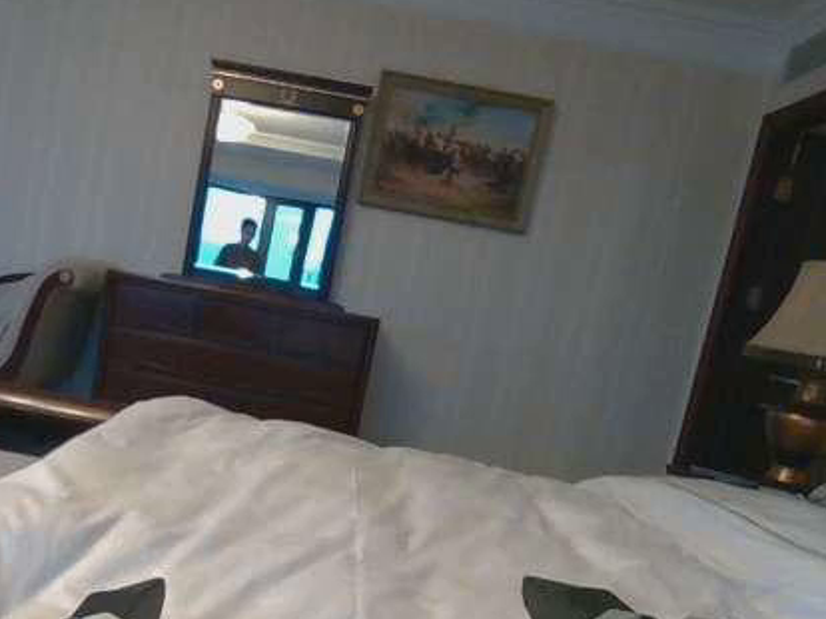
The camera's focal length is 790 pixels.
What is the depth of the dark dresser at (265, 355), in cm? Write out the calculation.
Real span ~ 113.9 cm
Opposite edges: (101, 334), (368, 369)
Apparent span = sqrt((368 - 101)**2 + (369 - 334)**2) = 269 px
Distance from the camera = focal length * real span / apparent span = 790 * 113.9 / 269 = 334.5 cm
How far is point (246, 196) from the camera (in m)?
3.677
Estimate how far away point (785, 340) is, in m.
2.429
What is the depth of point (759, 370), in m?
3.439
